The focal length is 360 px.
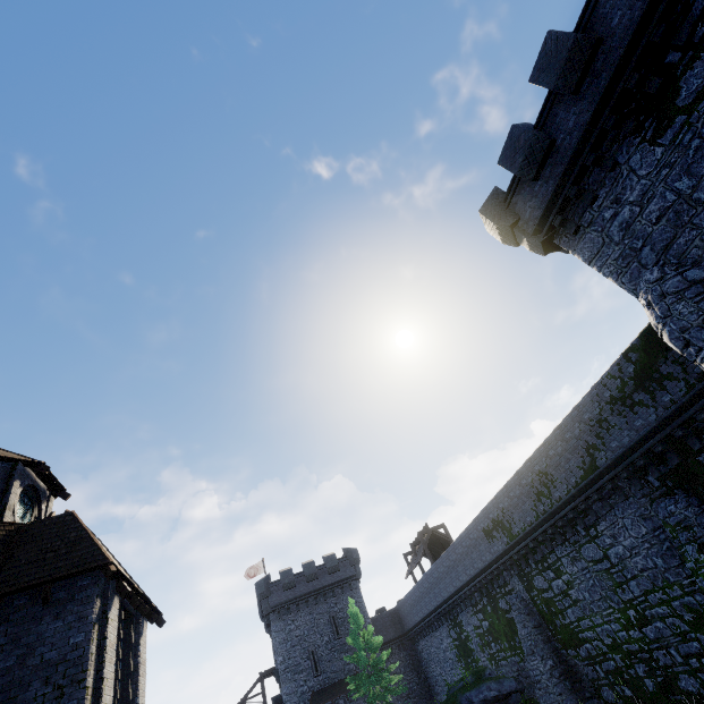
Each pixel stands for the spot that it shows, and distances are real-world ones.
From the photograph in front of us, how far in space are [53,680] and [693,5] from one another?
2381 centimetres

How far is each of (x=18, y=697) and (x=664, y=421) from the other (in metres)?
21.3

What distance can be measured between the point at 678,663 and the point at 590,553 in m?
4.32

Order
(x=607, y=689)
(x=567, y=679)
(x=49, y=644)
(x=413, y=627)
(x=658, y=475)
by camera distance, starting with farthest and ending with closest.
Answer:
(x=413, y=627) → (x=567, y=679) → (x=607, y=689) → (x=658, y=475) → (x=49, y=644)

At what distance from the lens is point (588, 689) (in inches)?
727

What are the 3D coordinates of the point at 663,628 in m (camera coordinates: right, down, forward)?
(12.63, 11.21, 14.62)

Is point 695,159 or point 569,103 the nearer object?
point 695,159

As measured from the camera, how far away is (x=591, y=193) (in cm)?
1173

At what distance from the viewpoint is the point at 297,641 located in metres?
36.3

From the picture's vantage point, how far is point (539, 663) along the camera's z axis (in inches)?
781

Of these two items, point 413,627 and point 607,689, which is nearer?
point 607,689

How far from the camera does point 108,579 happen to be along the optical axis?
430 inches

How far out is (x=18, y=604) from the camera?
10.7 meters

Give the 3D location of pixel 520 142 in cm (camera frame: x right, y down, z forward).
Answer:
(599, -742, 1292)

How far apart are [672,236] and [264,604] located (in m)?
44.4

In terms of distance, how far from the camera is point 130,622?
13.6 metres

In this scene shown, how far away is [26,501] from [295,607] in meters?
31.7

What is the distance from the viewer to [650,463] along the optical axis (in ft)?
46.4

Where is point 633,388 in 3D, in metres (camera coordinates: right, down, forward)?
(10.84, 1.40, 13.99)

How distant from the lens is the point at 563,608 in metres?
19.2

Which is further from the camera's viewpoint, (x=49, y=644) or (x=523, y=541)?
(x=523, y=541)

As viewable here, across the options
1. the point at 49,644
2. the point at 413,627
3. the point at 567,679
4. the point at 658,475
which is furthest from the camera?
the point at 413,627

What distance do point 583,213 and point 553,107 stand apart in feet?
12.0
